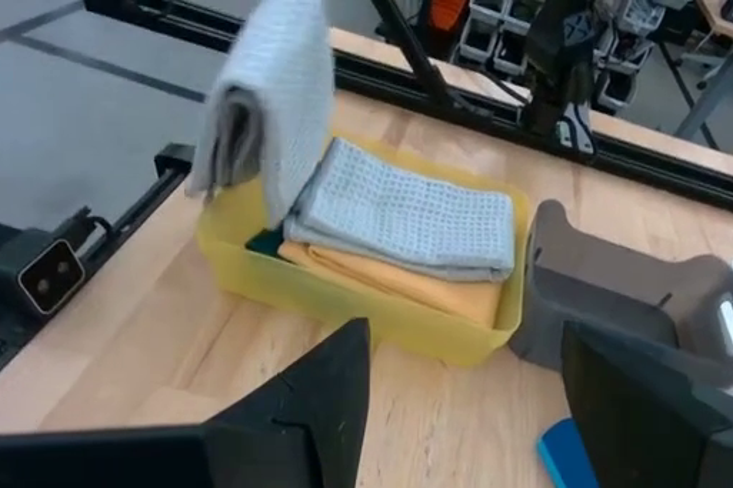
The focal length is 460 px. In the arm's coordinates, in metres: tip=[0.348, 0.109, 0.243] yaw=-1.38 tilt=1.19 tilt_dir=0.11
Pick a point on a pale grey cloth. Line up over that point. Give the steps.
Pale grey cloth: at (382, 213)
Spot straight below the gripper: below the picture
Offset right in the picture ≈ -0.019 m
Offset up in the picture ≈ 0.256 m
Picture right, in the arm's axes = (cos(yaw), sin(yaw)) = (cos(-1.38), sin(-1.38)) = (0.190, -0.982)
Picture up, in the arm's axes = (-sin(yaw), cos(yaw)) = (0.982, 0.190)
Move = offset right × picture right + offset up × picture up = -0.019 × (0.190, -0.982) + 0.256 × (0.982, 0.190) = (0.248, 0.067) m
New position = tip + move = (0.348, 0.109) + (0.248, 0.067) = (0.596, 0.176) m
Length of the move = √(0.248² + 0.067²) = 0.257 m
Lined up already (within 0.02 m)? 0.257 ≥ 0.02, so no
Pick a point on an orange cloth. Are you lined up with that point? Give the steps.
Orange cloth: at (463, 298)
Spot straight below the gripper: below the picture
Offset right in the picture ≈ 0.058 m
Offset up in the picture ≈ 0.194 m
Picture right, in the arm's axes = (cos(yaw), sin(yaw)) = (cos(-1.38), sin(-1.38)) = (0.190, -0.982)
Picture up, in the arm's axes = (-sin(yaw), cos(yaw)) = (0.982, 0.190)
Move = offset right × picture right + offset up × picture up = 0.058 × (0.190, -0.982) + 0.194 × (0.982, 0.190) = (0.202, -0.020) m
New position = tip + move = (0.348, 0.109) + (0.202, -0.020) = (0.550, 0.089) m
Length of the move = √(0.202² + (-0.020)²) = 0.203 m
Lined up (within 0.02 m)? 0.203 ≥ 0.02, so no
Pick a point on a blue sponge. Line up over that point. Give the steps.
Blue sponge: at (562, 451)
Spot straight below the gripper: below the picture
Offset right in the picture ≈ 0.136 m
Offset up in the picture ≈ 0.085 m
Picture right, in the arm's axes = (cos(yaw), sin(yaw)) = (cos(-1.38), sin(-1.38)) = (0.190, -0.982)
Picture up, in the arm's axes = (-sin(yaw), cos(yaw)) = (0.982, 0.190)
Move = offset right × picture right + offset up × picture up = 0.136 × (0.190, -0.982) + 0.085 × (0.982, 0.190) = (0.109, -0.117) m
New position = tip + move = (0.348, 0.109) + (0.109, -0.117) = (0.457, -0.008) m
Length of the move = √(0.109² + (-0.117)²) = 0.160 m
Lined up already (within 0.02 m)? 0.160 ≥ 0.02, so no
